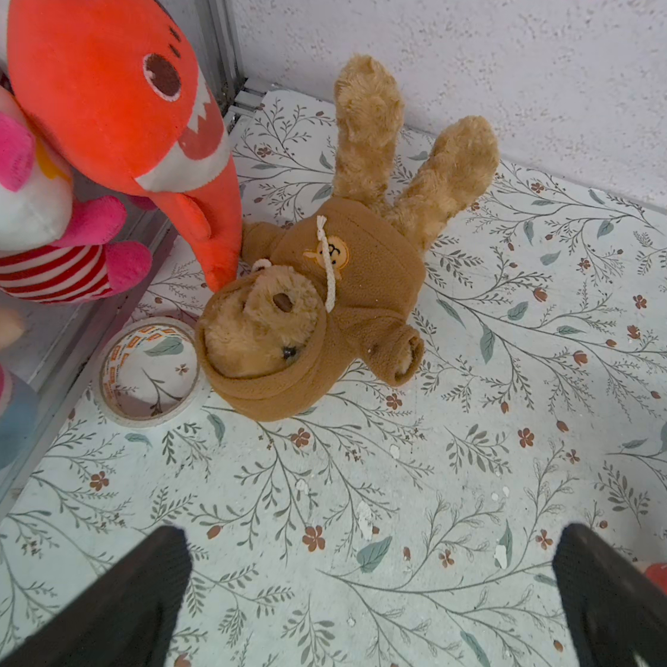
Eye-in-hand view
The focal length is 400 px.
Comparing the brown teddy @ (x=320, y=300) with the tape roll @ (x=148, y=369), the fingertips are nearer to the brown teddy.
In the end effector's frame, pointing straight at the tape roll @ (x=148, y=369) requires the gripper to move down.
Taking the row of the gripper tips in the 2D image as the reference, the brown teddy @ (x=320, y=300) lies above it.
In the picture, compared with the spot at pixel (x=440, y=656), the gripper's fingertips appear higher.
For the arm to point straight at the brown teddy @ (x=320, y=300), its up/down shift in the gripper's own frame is 3.4 cm down.
